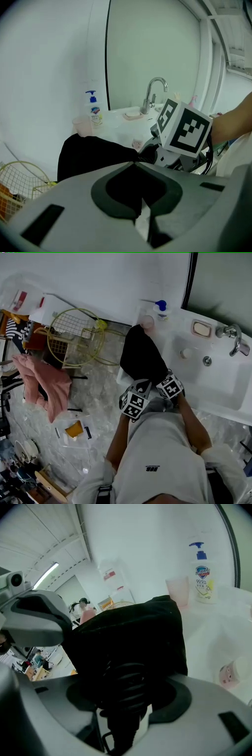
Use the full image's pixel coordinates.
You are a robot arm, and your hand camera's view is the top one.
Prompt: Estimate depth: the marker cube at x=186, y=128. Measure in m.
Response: 0.075 meters, roughly.

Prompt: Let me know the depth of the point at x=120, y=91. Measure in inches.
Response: It's about 23.0 inches away.

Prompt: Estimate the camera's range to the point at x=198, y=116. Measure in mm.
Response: It's 70 millimeters away.

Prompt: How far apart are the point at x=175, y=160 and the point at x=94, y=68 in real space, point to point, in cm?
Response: Just about 49.3 centimeters.

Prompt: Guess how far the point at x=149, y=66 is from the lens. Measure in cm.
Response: It's 55.2 centimeters away.

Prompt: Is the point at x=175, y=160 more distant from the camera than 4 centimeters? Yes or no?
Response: yes

